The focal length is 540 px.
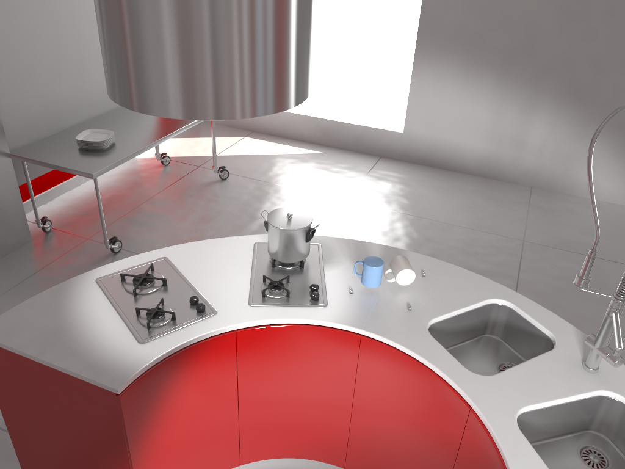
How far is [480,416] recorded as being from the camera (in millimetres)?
1649

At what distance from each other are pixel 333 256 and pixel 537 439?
104 cm

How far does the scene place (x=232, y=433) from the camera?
2212 millimetres

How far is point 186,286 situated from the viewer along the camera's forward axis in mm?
2112

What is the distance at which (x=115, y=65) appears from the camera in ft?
4.95

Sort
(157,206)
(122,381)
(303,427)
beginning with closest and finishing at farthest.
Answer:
1. (122,381)
2. (303,427)
3. (157,206)

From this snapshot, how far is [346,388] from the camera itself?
2.11 meters

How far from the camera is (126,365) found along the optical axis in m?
1.74

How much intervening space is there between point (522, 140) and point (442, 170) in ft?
2.61

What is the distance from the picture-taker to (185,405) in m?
1.98

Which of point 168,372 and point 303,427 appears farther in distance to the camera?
point 303,427

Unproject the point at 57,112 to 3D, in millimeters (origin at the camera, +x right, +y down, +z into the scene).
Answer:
(-1877, -897, 3986)

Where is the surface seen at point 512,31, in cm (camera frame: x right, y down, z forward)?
(171, -174, 464)

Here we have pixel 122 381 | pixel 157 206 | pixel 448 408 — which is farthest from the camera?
pixel 157 206

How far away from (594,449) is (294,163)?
404cm

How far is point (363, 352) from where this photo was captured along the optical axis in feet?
6.54

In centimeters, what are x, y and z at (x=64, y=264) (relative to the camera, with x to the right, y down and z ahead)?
(-170, 21, 372)

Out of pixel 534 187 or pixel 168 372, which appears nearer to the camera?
pixel 168 372

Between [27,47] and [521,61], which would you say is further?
[521,61]

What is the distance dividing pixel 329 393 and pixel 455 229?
2.60 metres

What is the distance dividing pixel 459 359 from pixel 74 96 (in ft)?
11.3

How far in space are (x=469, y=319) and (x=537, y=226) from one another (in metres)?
2.72

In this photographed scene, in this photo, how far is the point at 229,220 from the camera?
4.35 meters
